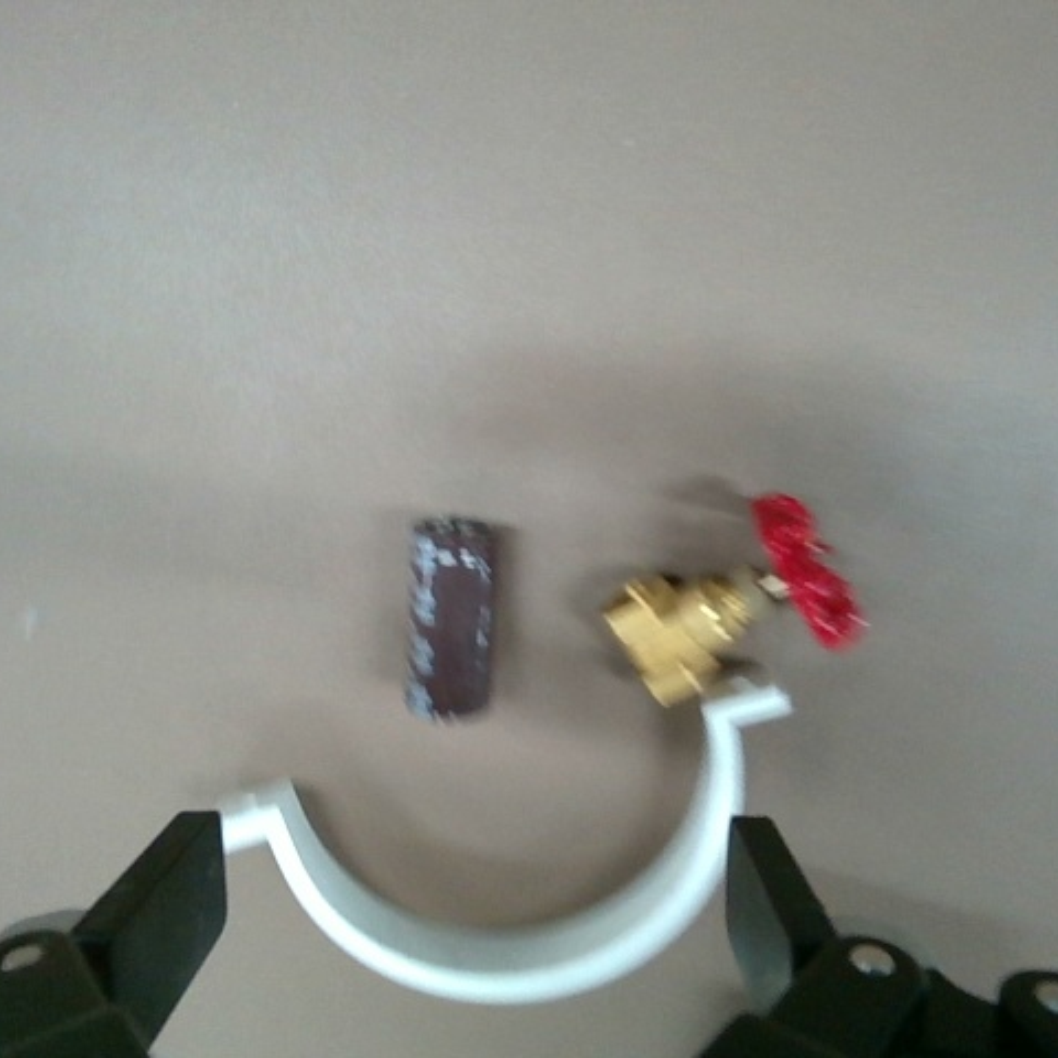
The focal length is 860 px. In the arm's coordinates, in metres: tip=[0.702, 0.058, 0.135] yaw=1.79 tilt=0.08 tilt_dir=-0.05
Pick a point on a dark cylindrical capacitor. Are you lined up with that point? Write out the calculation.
Dark cylindrical capacitor: pixel (450, 549)
Where the gripper would land: (508, 653)
Gap right in the picture: about -0.016 m
Gap up in the picture: about 0.042 m
Picture right, in the arm's axes = (cos(yaw), sin(yaw)) = (cos(1.79), sin(1.79)) = (-0.217, 0.976)
Picture up, in the arm's axes = (-sin(yaw), cos(yaw)) = (-0.976, -0.217)
Move = gap right * picture right + gap up * picture up = -0.016 * (-0.217, 0.976) + 0.042 * (-0.976, -0.217) = (-0.038, -0.025) m
Goal = tip + move = (0.702, 0.058) + (-0.038, -0.025) = (0.664, 0.033) m
Length of the move = sqrt((-0.038)^2 + (-0.025)^2) = 0.045 m
Lined up (within 0.02 m)? 0.045 >= 0.02, so no
